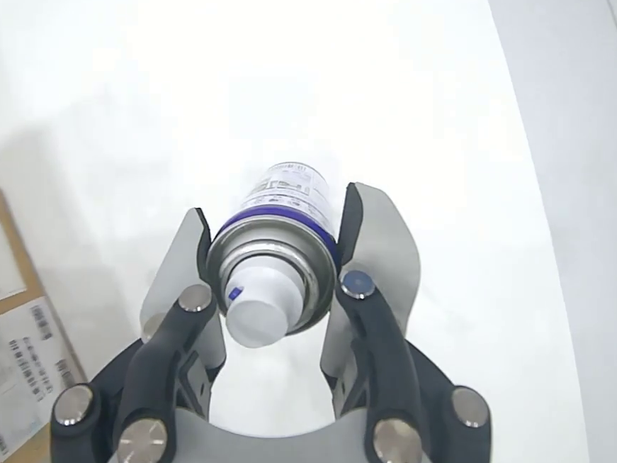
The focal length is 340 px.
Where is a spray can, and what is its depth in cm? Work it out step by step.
Pixel: (273, 257)
Edge pixels: (208, 267), (335, 241)
Apparent span = √((335 − 208)² + (267 − 241)²) = 130 px
Physical span ≈ 3.8 cm
Depth = focal length × physical span / apparent span = 340 × 3.8 / 130 = 9.9 cm
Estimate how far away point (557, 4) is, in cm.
67.5
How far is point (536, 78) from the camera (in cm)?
70.4
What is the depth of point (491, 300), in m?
0.236
